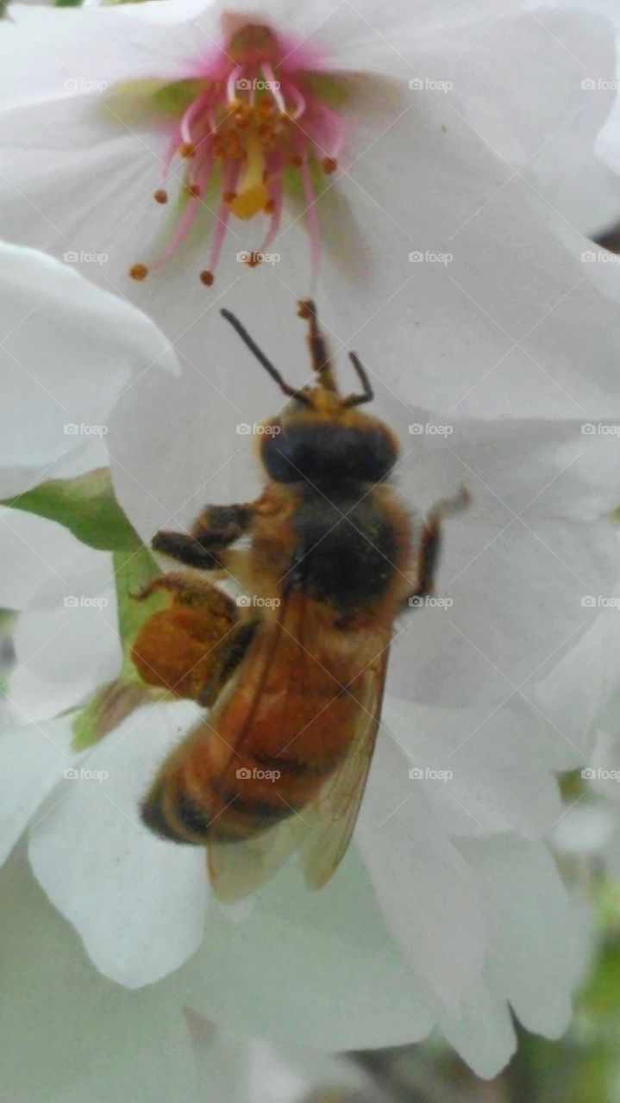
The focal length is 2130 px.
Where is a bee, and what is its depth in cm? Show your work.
Pixel: (288, 637)
Edges: (235, 897), (315, 310)
Size in the image = √((315 − 235)² + (897 − 310)²) = 592 px
Physical size ≈ 1.6 cm
Depth = focal length × physical size ÷ size in the image = 2130 × 1.6 ÷ 592 = 5.8 cm
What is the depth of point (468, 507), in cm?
5.9
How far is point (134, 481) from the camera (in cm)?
5.8
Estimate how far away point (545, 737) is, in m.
0.064
